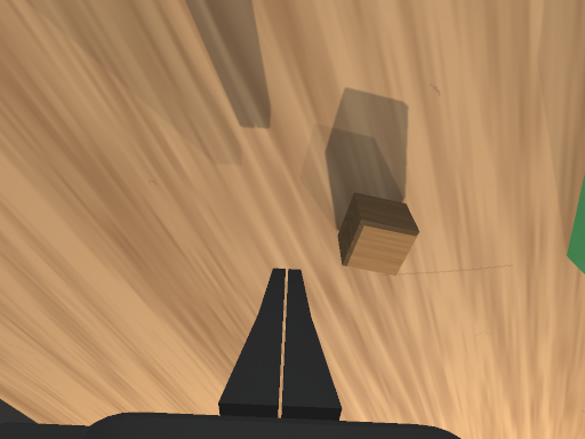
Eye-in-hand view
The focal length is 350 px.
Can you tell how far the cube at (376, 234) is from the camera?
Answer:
0.118 meters from the camera.
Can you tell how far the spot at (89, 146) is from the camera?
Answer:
0.125 meters from the camera.
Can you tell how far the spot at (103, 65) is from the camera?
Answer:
0.109 meters from the camera.
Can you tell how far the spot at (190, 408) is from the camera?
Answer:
0.224 meters from the camera.
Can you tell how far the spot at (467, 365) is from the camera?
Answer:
0.193 meters from the camera.
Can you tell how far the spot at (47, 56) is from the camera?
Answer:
0.108 meters from the camera.
